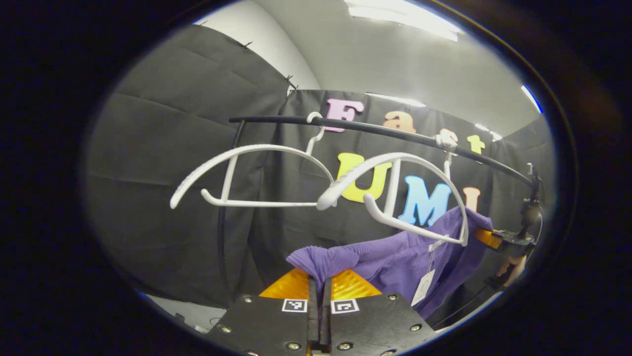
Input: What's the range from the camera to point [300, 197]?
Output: About 92.5 centimeters
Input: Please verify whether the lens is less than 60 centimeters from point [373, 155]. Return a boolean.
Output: False
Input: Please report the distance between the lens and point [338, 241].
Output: About 78.1 centimeters
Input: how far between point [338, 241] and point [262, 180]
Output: About 64.5 centimeters
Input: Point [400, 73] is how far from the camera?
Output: About 165.2 centimeters
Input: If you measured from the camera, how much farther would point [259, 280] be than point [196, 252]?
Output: About 28.1 centimeters
